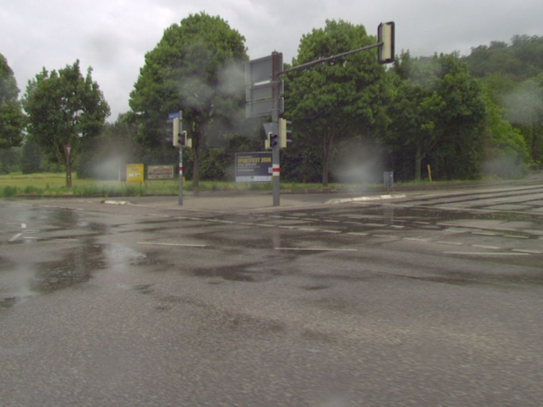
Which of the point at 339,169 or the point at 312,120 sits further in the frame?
the point at 339,169

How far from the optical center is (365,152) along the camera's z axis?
50378 millimetres

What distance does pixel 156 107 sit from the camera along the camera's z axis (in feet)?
107

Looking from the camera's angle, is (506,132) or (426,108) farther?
(506,132)

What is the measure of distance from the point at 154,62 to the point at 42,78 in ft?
30.8

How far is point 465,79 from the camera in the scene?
40341 millimetres

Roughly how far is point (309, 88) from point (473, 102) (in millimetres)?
14101

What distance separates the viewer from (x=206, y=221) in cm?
1549

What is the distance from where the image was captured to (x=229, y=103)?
32458 mm

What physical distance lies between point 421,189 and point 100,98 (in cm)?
2322

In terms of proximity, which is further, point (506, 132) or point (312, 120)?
point (506, 132)

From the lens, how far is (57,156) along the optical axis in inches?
1488

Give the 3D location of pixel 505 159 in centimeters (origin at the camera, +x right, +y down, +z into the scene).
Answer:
(2120, -394, 4875)

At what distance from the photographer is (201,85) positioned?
3280 cm

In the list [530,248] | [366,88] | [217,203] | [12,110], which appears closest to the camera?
[530,248]

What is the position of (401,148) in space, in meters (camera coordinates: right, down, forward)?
(10.57, -4.44, 43.21)

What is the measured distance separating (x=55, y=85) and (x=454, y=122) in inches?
1204

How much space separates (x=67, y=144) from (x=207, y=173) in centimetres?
2793

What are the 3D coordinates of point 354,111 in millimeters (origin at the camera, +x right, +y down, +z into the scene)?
(5389, -5846, 34066)

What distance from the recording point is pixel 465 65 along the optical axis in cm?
4187

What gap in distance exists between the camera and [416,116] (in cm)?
3916

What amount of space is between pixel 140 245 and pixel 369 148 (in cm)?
4150

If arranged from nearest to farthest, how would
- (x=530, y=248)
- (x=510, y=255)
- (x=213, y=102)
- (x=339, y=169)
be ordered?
(x=510, y=255) < (x=530, y=248) < (x=213, y=102) < (x=339, y=169)
